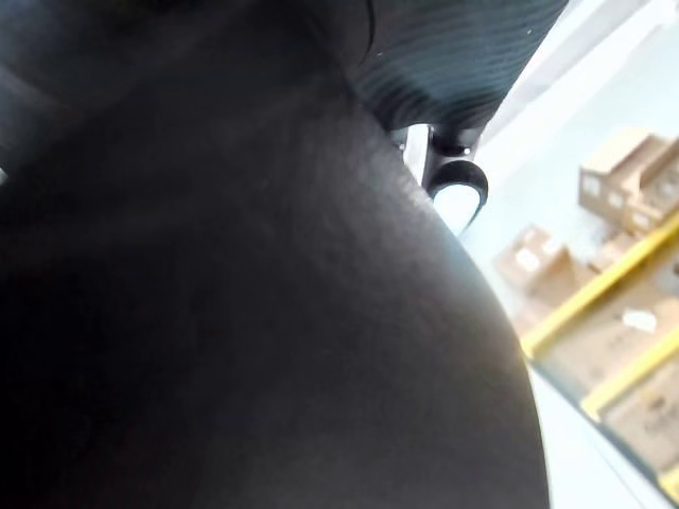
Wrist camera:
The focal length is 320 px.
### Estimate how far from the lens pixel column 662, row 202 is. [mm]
925 mm

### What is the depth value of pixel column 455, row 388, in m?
0.069 m

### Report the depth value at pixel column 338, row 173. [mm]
86 mm

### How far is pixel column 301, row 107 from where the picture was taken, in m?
0.062 m

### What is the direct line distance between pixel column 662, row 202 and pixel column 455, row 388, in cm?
130.2 cm

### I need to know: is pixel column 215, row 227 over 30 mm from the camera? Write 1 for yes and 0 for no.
1

